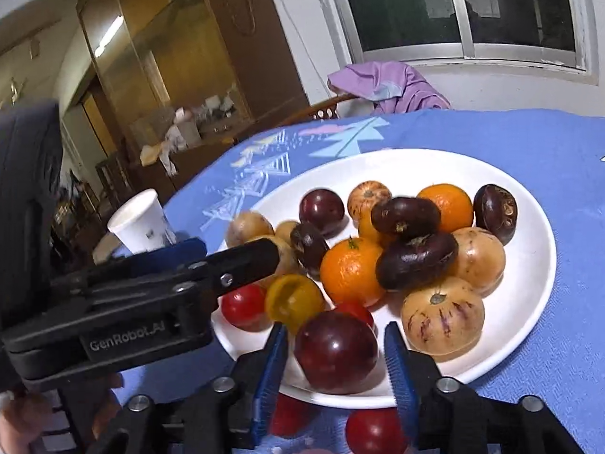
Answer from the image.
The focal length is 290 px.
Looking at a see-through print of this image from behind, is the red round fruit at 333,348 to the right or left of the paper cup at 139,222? left
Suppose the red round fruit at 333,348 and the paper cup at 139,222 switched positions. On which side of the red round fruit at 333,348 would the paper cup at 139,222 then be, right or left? right
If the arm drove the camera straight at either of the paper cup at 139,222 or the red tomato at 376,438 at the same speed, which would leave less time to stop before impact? the red tomato
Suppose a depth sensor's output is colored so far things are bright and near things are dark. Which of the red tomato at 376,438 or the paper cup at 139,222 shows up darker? the red tomato
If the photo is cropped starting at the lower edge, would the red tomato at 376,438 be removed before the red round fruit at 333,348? yes
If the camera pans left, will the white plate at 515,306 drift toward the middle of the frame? no
